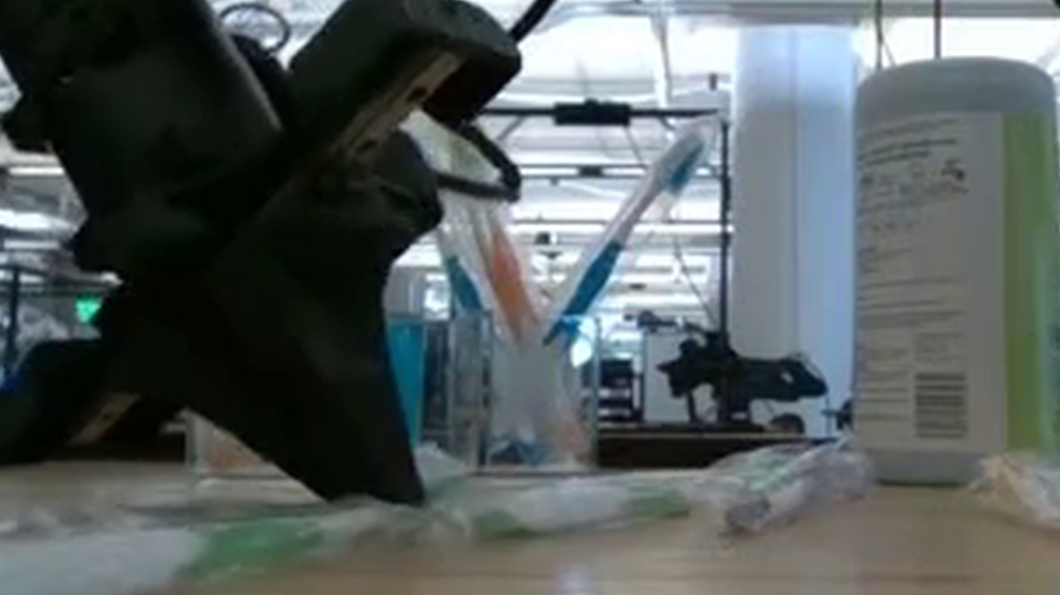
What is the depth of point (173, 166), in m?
0.281
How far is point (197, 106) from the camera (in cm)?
29.4
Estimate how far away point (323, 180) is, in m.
0.289
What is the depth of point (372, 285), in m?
0.306
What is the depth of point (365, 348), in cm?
29.7
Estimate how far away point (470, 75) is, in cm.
30.4
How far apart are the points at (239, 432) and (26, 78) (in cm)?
11.2
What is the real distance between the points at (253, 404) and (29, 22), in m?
0.119
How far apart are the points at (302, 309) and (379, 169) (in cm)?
7.6
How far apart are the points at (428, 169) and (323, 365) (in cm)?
10.4
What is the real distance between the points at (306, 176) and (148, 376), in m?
0.064
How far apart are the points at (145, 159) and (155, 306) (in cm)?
3.8
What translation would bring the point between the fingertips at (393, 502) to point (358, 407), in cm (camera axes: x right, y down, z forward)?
-0.8, -2.4, -0.5
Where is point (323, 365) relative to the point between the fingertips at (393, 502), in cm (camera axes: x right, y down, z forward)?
-1.5, -3.5, -1.0
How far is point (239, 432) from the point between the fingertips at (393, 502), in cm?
4.2
